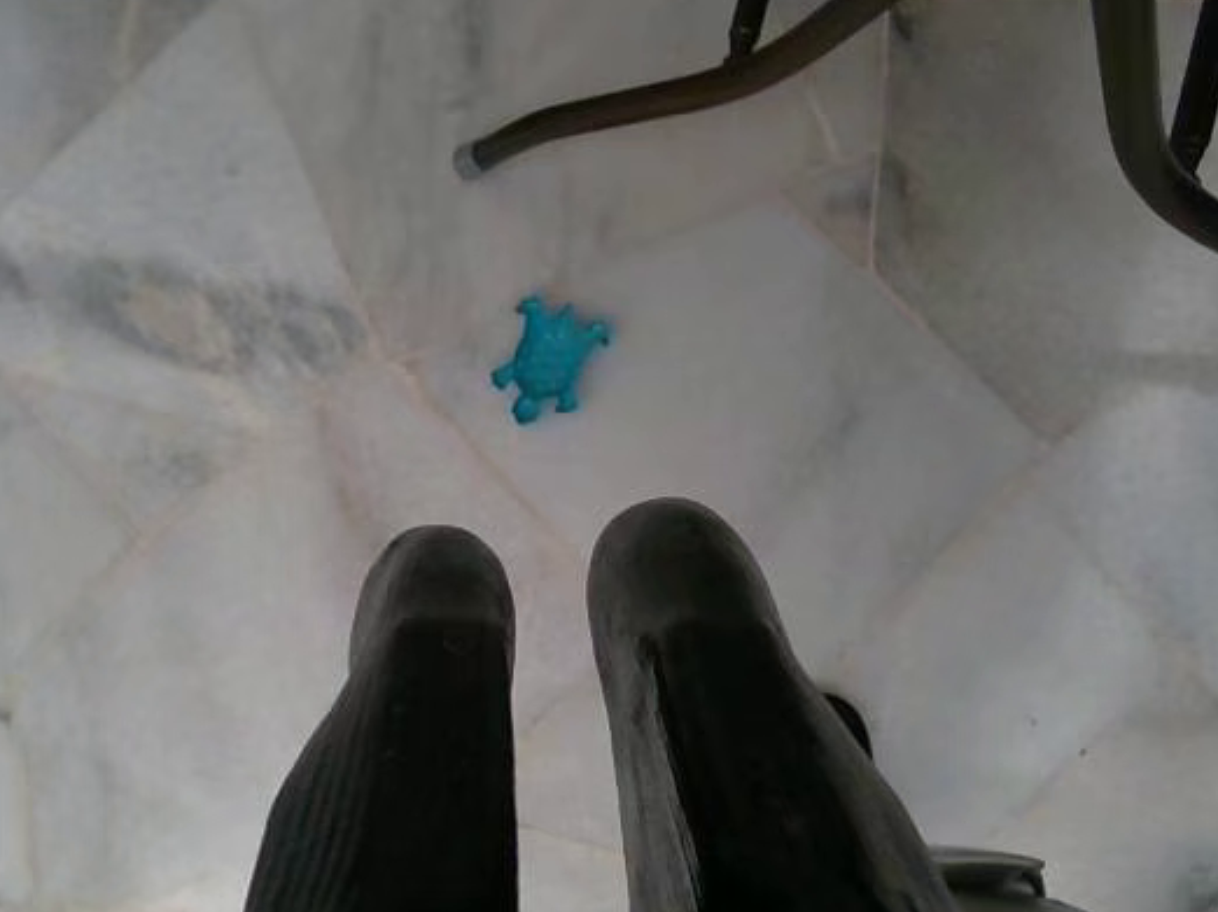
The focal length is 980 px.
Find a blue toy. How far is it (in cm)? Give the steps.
Location: (551, 355)
Edge pixels: (529, 422), (569, 307)
Span in the image = √((569 − 529)² + (422 − 307)²) = 122 px
Real span ≈ 8.9 cm
Distance from the camera = focal length × real span / span in the image = 980 × 8.9 / 122 = 71.5 cm
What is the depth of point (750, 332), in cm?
69.9
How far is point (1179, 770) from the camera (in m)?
0.63
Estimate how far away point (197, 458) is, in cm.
79.0
